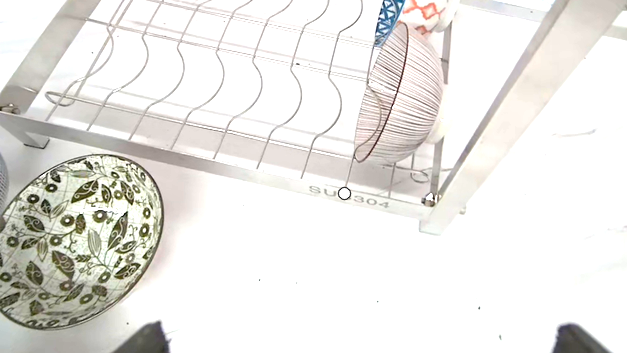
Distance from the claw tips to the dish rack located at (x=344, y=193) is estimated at 214mm.
